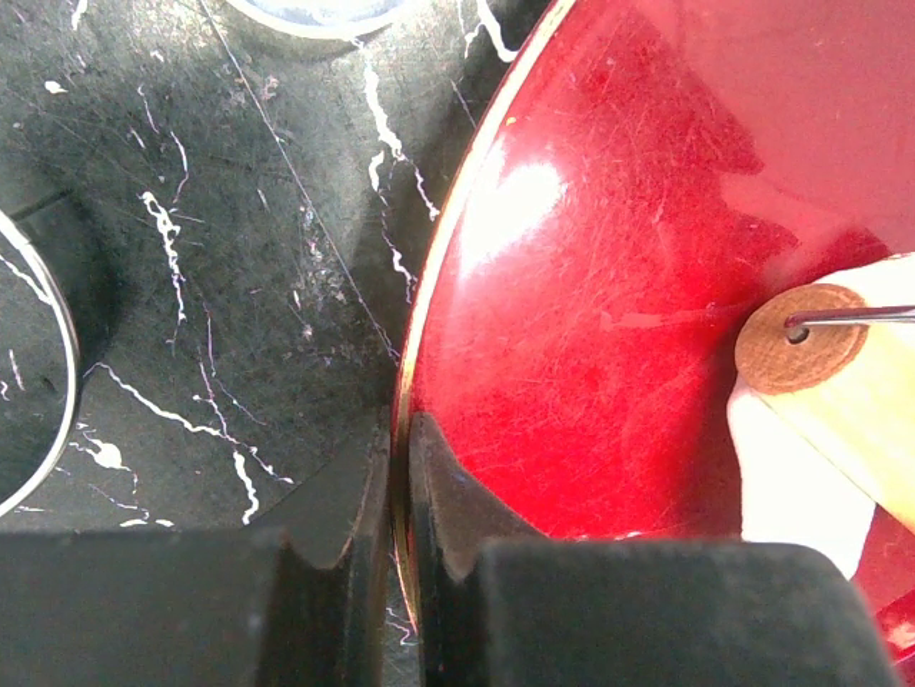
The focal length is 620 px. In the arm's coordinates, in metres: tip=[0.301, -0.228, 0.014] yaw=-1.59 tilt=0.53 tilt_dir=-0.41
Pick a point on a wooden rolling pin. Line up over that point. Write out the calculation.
Wooden rolling pin: at (845, 382)
Going straight down, the gripper lands at: (397, 421)
Gap right in the image: about 0.098 m
Gap up in the image: about 0.014 m
Image right, in the arm's axes = (cos(yaw), sin(yaw)) = (cos(-1.59), sin(-1.59)) = (-0.019, -1.000)
Image up, in the arm's axes = (-sin(yaw), cos(yaw)) = (1.000, -0.019)
Move = gap right * image right + gap up * image up = 0.098 * (-0.019, -1.000) + 0.014 * (1.000, -0.019) = (0.012, -0.098) m
Goal = tip + move = (0.301, -0.228) + (0.012, -0.098) = (0.313, -0.326) m
Distance to move = sqrt(0.012^2 + (-0.098)^2) = 0.099 m
Lined up before moving (within 0.02 m)? 0.099 >= 0.02, so no
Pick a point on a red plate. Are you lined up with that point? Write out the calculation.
Red plate: at (732, 146)
Going straight down, the gripper lands at: (397, 421)
Gap right in the image: about 0.079 m
Gap up in the image: about 0.063 m
Image right, in the arm's axes = (cos(yaw), sin(yaw)) = (cos(-1.59), sin(-1.59)) = (-0.019, -1.000)
Image up, in the arm's axes = (-sin(yaw), cos(yaw)) = (1.000, -0.019)
Move = gap right * image right + gap up * image up = 0.079 * (-0.019, -1.000) + 0.063 * (1.000, -0.019) = (0.061, -0.080) m
Goal = tip + move = (0.301, -0.228) + (0.061, -0.080) = (0.362, -0.308) m
Distance to move = sqrt(0.061^2 + (-0.080)^2) = 0.101 m
Lined up (within 0.02 m)? 0.101 >= 0.02, so no
